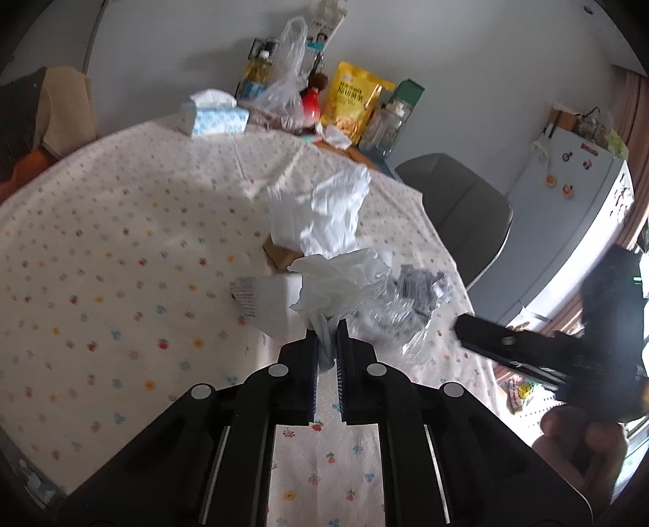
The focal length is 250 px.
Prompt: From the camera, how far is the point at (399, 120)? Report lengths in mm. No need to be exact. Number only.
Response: 756

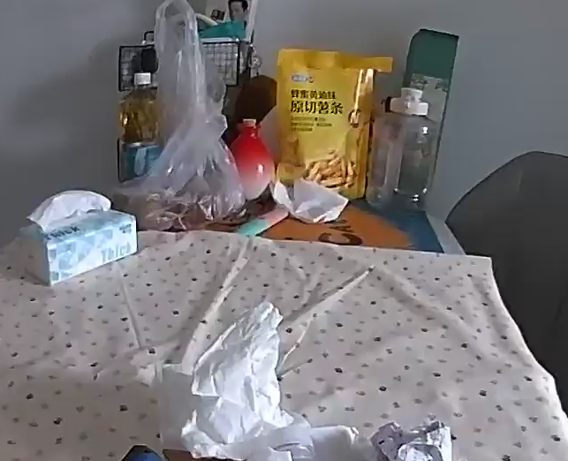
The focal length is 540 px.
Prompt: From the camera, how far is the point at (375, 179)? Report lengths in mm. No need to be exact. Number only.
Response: 1012

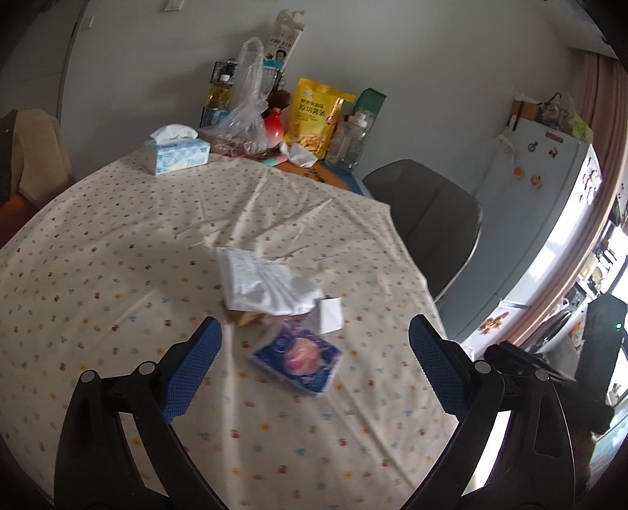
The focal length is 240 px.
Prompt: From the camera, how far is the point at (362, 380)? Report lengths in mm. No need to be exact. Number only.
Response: 215

